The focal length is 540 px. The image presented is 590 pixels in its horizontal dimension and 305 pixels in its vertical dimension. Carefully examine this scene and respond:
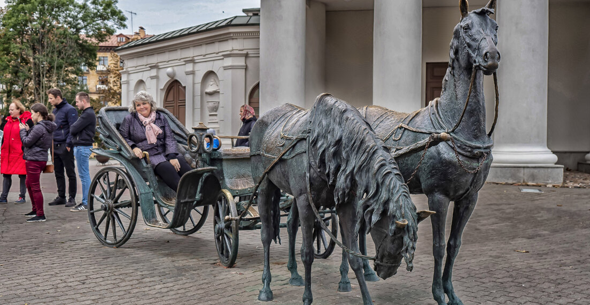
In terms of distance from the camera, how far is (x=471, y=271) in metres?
5.53

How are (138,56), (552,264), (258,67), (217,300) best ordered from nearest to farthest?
(217,300)
(552,264)
(258,67)
(138,56)

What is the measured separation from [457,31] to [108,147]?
452 cm

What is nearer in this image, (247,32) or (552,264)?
(552,264)

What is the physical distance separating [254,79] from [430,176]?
50.6ft

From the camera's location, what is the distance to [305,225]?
4032 millimetres

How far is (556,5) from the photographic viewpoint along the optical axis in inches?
678

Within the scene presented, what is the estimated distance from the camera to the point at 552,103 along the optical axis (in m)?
17.4

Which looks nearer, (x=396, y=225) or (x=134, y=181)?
(x=396, y=225)

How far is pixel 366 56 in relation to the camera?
18.6 metres

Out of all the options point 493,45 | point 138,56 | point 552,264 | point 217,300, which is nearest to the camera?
point 493,45

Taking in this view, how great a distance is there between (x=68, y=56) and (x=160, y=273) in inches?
1422

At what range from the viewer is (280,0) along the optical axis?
14912 mm

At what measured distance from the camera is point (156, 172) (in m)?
6.61

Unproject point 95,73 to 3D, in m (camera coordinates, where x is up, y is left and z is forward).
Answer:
(11.60, 29.38, 79.53)

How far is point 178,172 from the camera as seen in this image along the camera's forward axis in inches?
268

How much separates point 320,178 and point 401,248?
942 mm

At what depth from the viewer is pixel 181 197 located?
6.04 m

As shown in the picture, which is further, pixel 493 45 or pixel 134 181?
pixel 134 181

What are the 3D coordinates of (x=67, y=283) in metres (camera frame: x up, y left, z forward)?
(-1.22, 2.13, 5.03)

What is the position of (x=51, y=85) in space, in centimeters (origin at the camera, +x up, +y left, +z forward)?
(456, 1669, 3704)

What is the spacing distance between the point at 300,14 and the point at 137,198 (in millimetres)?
9749

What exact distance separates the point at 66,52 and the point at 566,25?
32.0 meters
